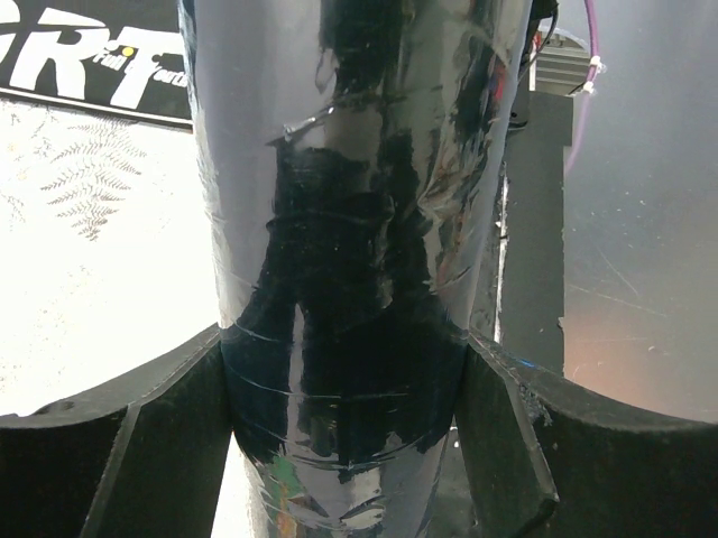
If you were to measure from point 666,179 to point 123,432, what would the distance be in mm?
504

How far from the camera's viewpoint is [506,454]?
93mm

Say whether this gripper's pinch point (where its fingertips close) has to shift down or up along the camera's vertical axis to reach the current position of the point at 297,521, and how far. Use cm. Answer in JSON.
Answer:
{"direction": "down", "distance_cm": 5.0}

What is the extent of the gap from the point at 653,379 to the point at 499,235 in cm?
16.9

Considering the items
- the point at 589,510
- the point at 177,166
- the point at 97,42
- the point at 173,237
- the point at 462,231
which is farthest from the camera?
the point at 97,42

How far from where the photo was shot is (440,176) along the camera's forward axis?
7.7 centimetres

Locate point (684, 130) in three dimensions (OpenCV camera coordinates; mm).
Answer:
(340, -145, 442)

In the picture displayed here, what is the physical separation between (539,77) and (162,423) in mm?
514

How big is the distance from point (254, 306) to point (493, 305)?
317 millimetres

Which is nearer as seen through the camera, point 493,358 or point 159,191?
point 493,358

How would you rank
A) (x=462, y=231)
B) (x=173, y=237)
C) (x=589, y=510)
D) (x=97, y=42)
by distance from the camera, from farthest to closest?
(x=97, y=42), (x=173, y=237), (x=462, y=231), (x=589, y=510)

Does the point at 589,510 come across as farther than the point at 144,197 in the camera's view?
No

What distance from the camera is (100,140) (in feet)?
1.454

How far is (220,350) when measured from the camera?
0.117m

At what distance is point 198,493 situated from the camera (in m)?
0.103

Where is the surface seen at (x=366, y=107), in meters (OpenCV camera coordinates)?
(0.003, -0.026, 0.068)

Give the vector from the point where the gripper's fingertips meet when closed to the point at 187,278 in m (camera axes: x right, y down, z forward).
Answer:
(-0.141, -0.013, 0.237)

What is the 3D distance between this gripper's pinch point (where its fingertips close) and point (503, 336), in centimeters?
25.2

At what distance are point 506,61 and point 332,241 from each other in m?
0.043

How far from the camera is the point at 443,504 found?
1.052 ft

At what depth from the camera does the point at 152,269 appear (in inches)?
15.36

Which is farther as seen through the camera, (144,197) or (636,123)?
(636,123)

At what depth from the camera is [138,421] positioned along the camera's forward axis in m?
0.073

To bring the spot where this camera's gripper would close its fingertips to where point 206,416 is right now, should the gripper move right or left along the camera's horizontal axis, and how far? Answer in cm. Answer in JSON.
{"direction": "left", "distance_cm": 3.4}

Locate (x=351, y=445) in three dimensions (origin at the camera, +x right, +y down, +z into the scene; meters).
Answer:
(0.000, 0.040, 0.102)

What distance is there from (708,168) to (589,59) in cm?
16.6

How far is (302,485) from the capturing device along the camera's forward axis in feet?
0.360
